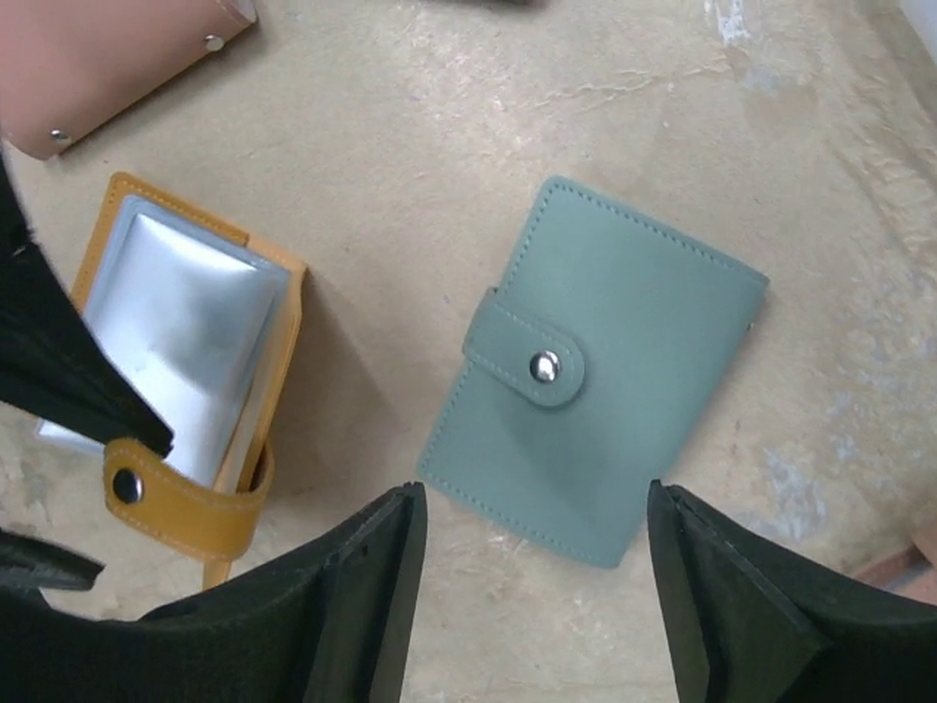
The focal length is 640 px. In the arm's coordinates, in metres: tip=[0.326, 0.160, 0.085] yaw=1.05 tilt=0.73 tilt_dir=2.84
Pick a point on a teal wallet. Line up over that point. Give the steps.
Teal wallet: at (609, 325)
Going straight down, the gripper lands at: (566, 472)
Error right in the image ≈ 0.014 m
Error up in the image ≈ 0.045 m
Image right, in the arm's axes = (cos(yaw), sin(yaw)) = (cos(1.05), sin(1.05)) = (0.498, 0.867)
Image up, in the arm's axes = (-sin(yaw), cos(yaw)) = (-0.867, 0.498)
Move = error right · image right + error up · image up = 0.014 · (0.498, 0.867) + 0.045 · (-0.867, 0.498) = (-0.032, 0.035) m
New position = tip + move = (0.326, 0.160) + (-0.032, 0.035) = (0.294, 0.195) m
Distance to move = √((-0.032)² + 0.035²) = 0.047 m
Lined up before moving (within 0.02 m)? 0.047 ≥ 0.02, so no
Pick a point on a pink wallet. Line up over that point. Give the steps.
Pink wallet: at (71, 54)
Going straight down, the gripper lands at: (566, 472)
Error right in the image ≈ -0.177 m
Error up in the image ≈ 0.143 m
Image right, in the arm's axes = (cos(yaw), sin(yaw)) = (cos(1.05), sin(1.05)) = (0.498, 0.867)
Image up, in the arm's axes = (-sin(yaw), cos(yaw)) = (-0.867, 0.498)
Move = error right · image right + error up · image up = -0.177 · (0.498, 0.867) + 0.143 · (-0.867, 0.498) = (-0.212, -0.082) m
New position = tip + move = (0.326, 0.160) + (-0.212, -0.082) = (0.114, 0.078) m
Distance to move = √((-0.212)² + (-0.082)²) = 0.227 m
Lined up before moving (within 0.02 m)? 0.227 ≥ 0.02, so no
